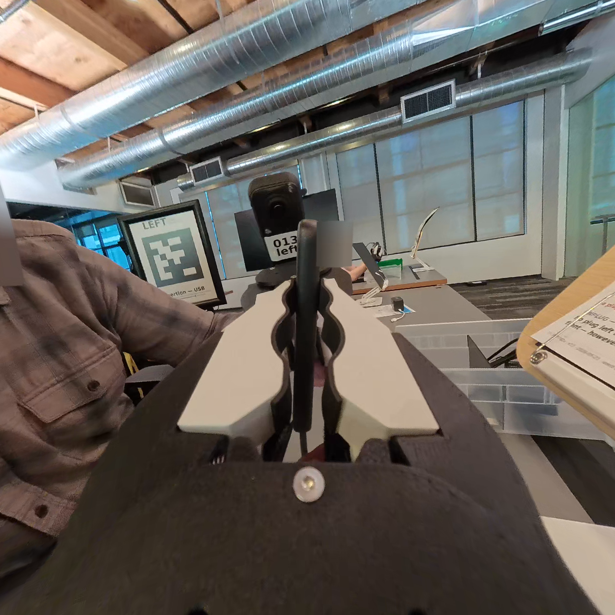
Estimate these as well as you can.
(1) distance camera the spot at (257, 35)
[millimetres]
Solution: 2160 millimetres.
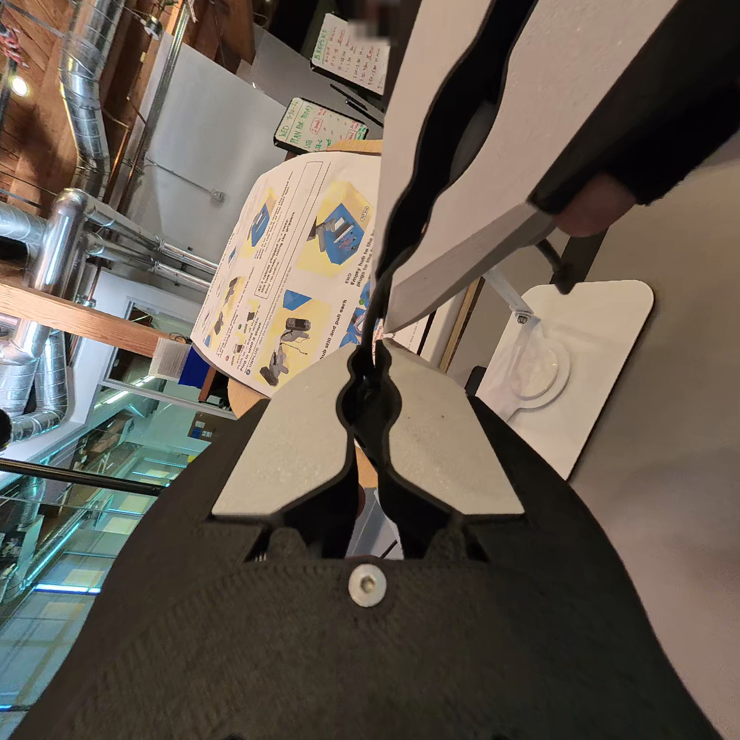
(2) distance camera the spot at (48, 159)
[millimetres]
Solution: 2841 millimetres.
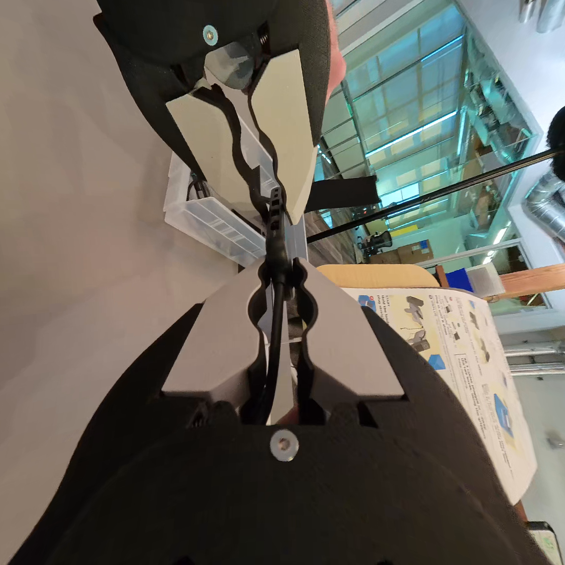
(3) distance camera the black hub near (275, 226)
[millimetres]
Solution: 135 millimetres.
